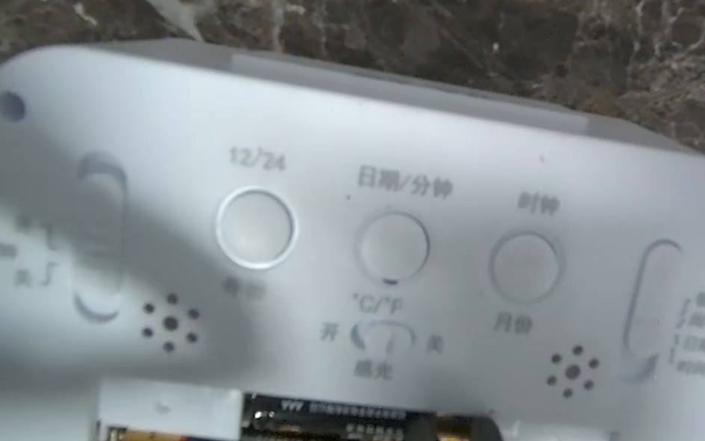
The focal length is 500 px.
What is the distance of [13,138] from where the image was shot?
0.086 m

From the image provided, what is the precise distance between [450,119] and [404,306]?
31 millimetres

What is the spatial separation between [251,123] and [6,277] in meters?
0.046

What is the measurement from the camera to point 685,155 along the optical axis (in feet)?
0.247

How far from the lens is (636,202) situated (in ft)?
0.257

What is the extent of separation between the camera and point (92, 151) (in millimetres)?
85

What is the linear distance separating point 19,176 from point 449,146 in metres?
0.066

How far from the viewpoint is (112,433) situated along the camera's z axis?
0.107m

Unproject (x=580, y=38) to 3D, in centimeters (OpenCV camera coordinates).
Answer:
(5.7, -4.2, 11.3)

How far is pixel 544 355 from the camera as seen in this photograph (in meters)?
0.088

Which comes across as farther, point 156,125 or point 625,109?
point 625,109

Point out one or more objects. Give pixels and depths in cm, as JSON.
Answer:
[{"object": "white alarm", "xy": [357, 238], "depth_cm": 8.5}]

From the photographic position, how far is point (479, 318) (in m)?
0.087

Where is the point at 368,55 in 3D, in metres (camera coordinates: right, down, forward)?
(0.004, -0.038, 0.121)

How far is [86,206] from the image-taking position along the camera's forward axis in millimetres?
88

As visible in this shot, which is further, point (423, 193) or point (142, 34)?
point (142, 34)

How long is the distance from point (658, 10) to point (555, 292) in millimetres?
77
